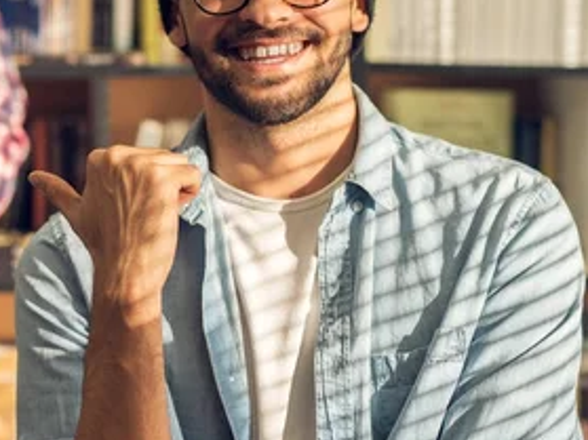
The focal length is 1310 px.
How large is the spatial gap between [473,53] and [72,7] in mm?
715

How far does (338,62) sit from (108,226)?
316 mm

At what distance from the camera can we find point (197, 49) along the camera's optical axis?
49.8 inches

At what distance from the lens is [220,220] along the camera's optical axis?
4.16 feet

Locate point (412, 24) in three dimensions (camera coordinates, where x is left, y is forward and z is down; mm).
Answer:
(-208, 2323, -347)

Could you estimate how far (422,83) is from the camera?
2.65 m

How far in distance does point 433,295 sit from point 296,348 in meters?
0.14

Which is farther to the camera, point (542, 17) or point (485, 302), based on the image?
point (542, 17)

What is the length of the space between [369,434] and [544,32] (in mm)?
1314

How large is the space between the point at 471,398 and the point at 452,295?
9 centimetres

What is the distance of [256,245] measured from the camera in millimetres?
1268

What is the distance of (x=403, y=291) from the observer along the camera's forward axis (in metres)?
1.24

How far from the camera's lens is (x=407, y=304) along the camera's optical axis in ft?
4.05

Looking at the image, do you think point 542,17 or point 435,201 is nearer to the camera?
point 435,201

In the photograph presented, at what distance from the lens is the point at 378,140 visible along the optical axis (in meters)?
1.28

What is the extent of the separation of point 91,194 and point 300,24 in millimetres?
285

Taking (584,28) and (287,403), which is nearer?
(287,403)

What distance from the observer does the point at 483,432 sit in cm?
118

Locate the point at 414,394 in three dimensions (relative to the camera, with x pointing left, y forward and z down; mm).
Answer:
(-107, 1196, 157)

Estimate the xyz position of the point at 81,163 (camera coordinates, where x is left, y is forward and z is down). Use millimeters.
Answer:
(392, 2383, -104)

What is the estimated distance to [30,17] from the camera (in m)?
2.28
